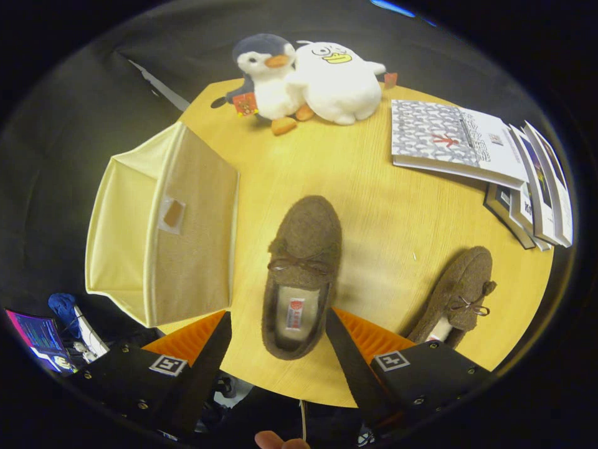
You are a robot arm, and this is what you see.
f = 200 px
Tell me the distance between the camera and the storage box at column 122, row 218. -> Approximately 25.9 cm.
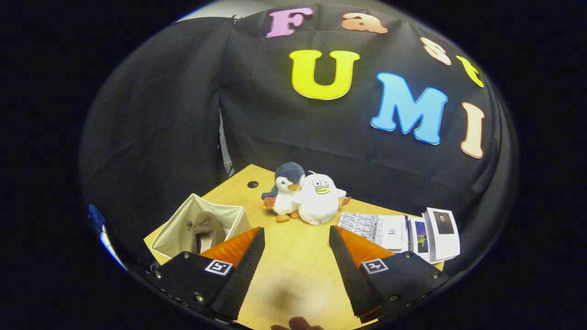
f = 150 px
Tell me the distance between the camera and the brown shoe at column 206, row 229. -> Approximately 32.2 cm.
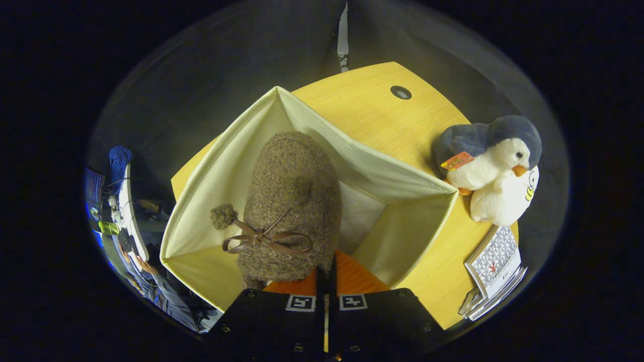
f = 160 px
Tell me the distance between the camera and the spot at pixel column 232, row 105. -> Approximately 55.1 cm.
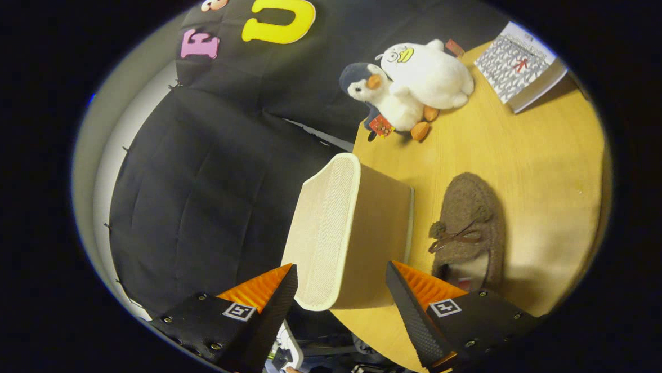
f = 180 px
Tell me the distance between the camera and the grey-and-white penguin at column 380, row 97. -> Approximately 32.8 cm.
